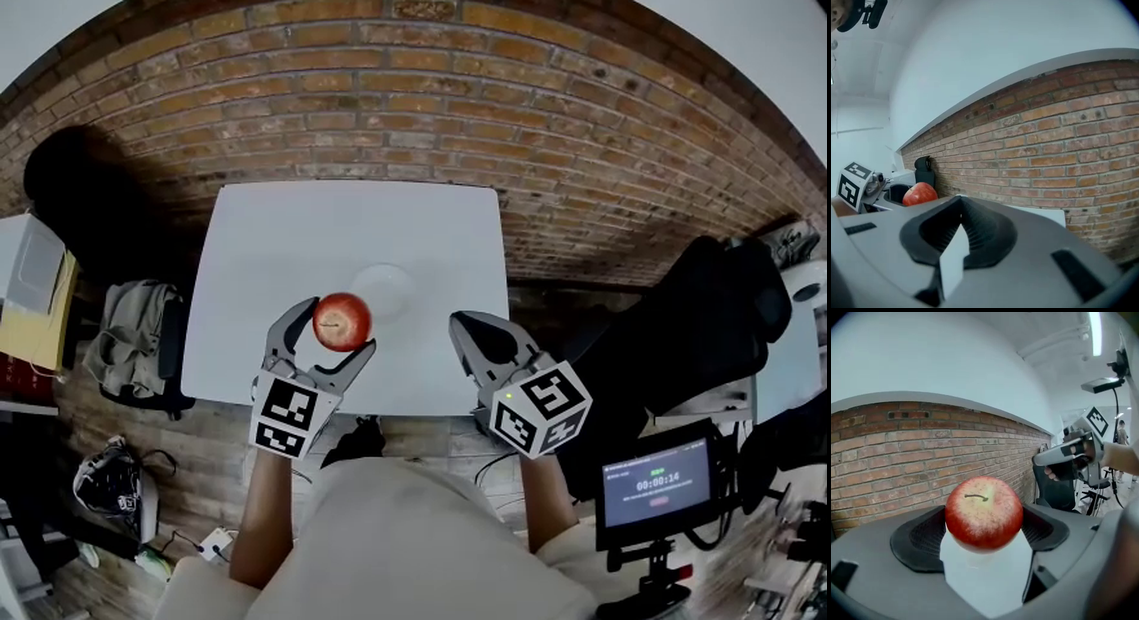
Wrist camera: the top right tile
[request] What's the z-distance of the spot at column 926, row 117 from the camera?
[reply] 25.7 in
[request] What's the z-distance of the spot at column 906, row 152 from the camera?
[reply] 58.6 in
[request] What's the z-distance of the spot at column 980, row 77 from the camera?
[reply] 14.9 in
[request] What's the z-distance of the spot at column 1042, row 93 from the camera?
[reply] 15.4 in
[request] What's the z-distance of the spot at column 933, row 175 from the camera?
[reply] 31.1 in
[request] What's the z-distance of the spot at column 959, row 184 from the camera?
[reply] 31.2 in
